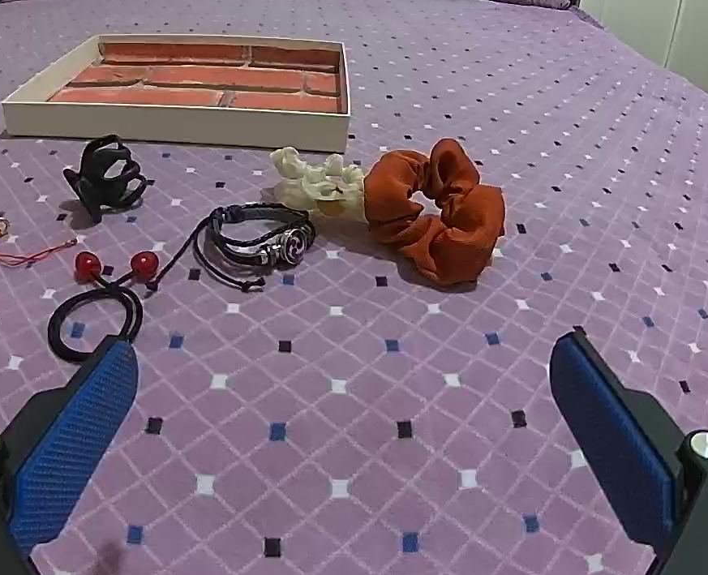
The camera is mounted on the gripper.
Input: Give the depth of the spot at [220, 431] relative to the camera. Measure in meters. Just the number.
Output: 0.204
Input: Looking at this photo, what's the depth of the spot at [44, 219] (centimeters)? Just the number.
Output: 29.4
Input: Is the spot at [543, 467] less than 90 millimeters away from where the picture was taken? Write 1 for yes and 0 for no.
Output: 0
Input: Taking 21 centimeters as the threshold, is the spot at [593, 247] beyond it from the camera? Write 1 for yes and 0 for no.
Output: 1
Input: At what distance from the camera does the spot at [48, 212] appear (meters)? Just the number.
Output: 0.301
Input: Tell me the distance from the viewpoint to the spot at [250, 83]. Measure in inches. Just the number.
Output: 20.4
